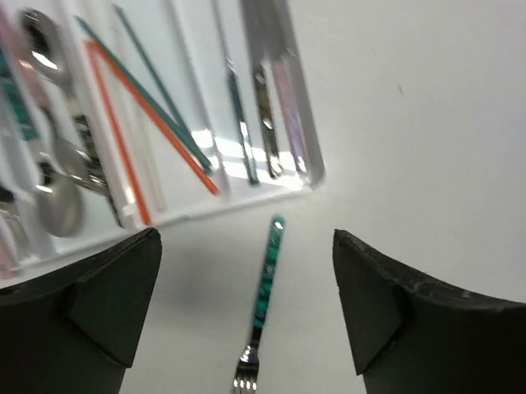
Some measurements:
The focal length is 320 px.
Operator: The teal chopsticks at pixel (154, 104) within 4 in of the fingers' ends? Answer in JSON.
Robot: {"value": false}
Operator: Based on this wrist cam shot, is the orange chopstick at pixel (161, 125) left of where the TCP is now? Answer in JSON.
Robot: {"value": true}
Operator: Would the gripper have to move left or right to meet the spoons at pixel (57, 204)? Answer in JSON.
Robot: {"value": "left"}
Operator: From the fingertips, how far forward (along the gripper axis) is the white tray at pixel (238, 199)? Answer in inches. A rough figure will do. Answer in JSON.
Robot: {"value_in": 5}
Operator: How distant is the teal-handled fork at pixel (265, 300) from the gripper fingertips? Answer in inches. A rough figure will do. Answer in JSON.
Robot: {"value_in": 8}
